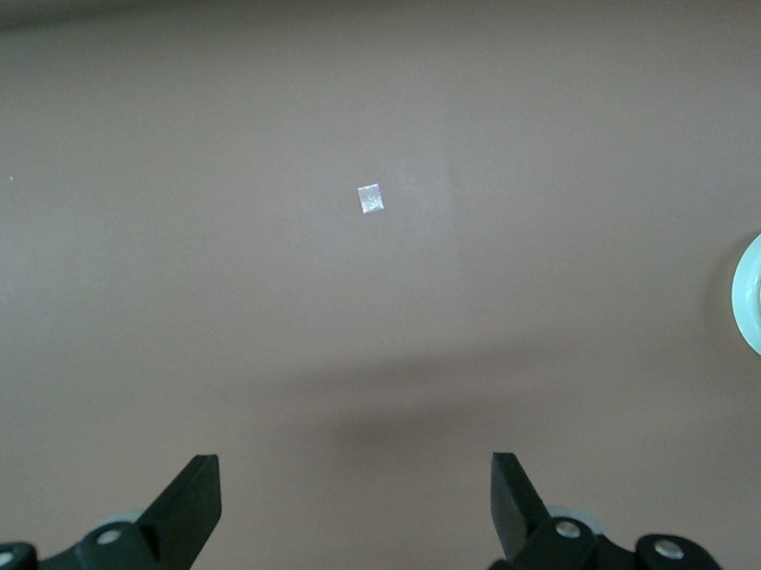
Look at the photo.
The forward offset of the small white scrap located at x=371, y=200 from the gripper's fingertips along the approach axis is 0.375 metres.
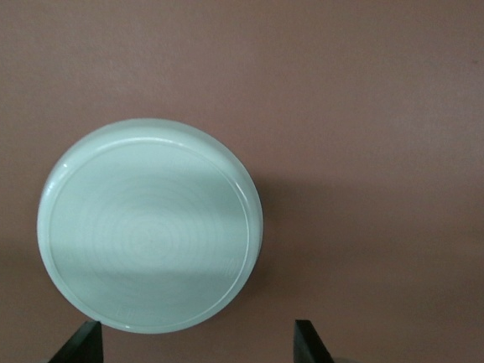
The forward offset of the green plate located at x=150, y=247 from the gripper's fingertips along the approach axis is 0.093 metres.
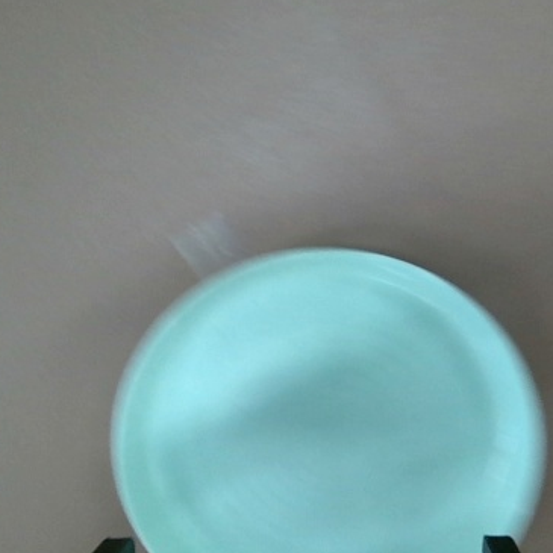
The forward offset of the green plate located at x=328, y=446 from the gripper's fingertips along the approach axis is 0.109 metres.
